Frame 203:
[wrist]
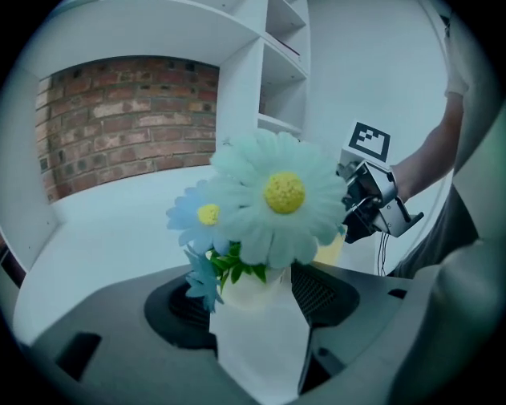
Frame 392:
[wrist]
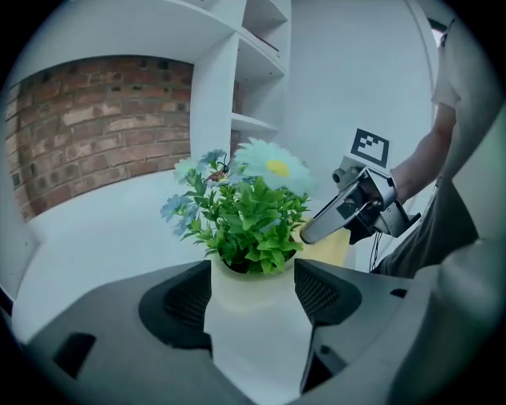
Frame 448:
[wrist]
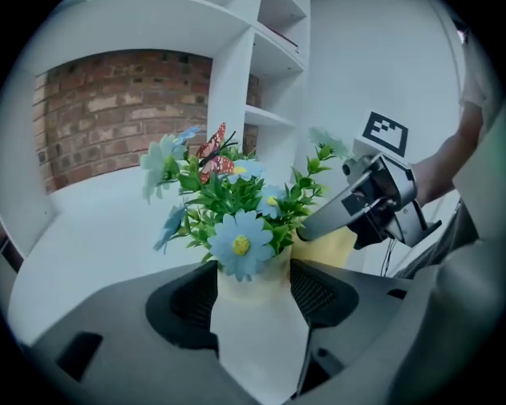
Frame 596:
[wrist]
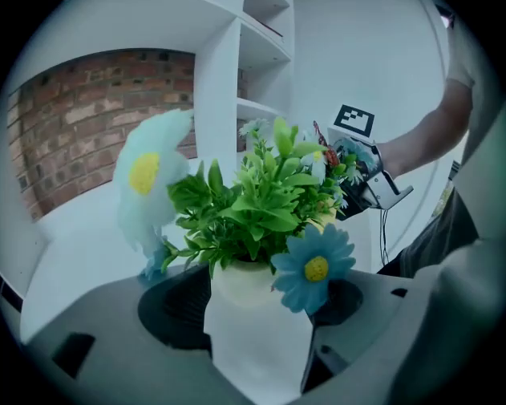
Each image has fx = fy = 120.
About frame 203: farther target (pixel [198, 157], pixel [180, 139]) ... Pixel [198, 157].
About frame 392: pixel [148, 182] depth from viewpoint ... 0.354m.
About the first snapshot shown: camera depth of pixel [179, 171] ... 0.419m.
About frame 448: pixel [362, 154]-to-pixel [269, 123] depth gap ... 0.317m.
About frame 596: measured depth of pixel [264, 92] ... 0.418m.
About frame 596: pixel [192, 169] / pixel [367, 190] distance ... 0.525m.
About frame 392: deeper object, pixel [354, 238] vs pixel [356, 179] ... Pixel [354, 238].
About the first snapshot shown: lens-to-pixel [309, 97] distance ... 0.378m.
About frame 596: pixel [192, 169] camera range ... 0.450m.
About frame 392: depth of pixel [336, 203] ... 0.136m.
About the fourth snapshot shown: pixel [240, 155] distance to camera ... 0.617m.
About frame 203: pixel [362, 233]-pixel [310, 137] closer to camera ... Pixel [362, 233].
